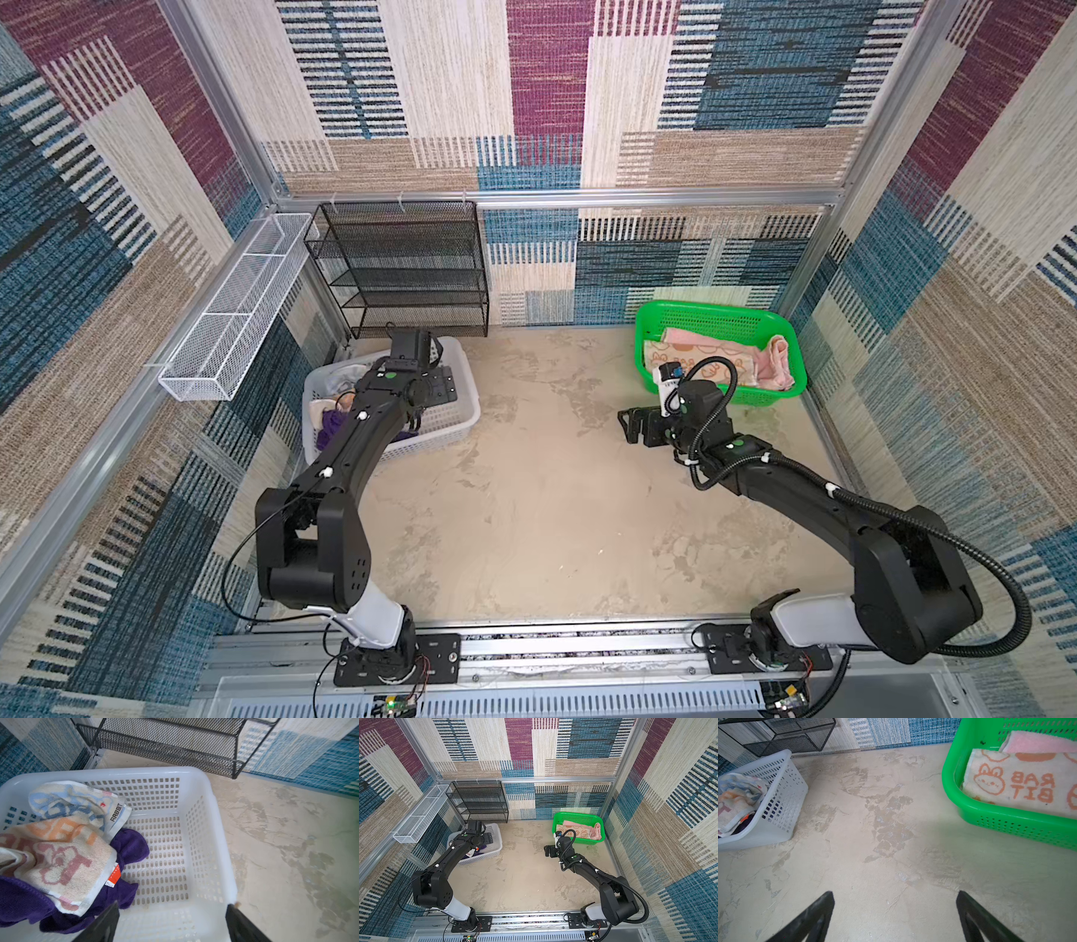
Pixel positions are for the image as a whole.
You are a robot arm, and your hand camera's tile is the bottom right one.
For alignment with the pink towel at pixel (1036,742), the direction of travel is right.
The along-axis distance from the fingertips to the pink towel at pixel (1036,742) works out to 21.4 centimetres.
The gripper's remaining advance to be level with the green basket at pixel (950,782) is 12.3 centimetres.
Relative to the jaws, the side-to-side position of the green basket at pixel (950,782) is 8.0 centimetres to the right.
